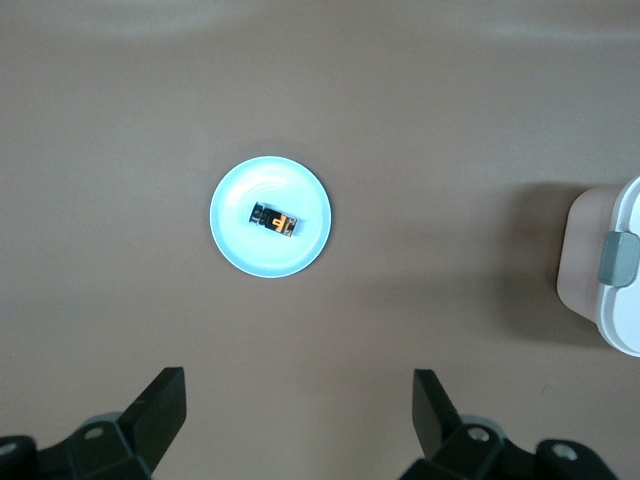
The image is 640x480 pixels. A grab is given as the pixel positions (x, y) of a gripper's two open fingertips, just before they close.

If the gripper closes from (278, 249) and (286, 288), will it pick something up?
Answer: Yes

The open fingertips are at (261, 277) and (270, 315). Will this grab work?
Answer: No

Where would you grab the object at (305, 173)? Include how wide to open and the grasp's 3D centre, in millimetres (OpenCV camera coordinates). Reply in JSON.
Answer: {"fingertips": [[294, 202], [337, 218]], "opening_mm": 72, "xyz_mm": [-12, -52, 605]}

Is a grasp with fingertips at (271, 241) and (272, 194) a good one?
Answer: Yes

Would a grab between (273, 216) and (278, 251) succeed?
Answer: No

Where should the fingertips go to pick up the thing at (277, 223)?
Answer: [[269, 233], [281, 205]]

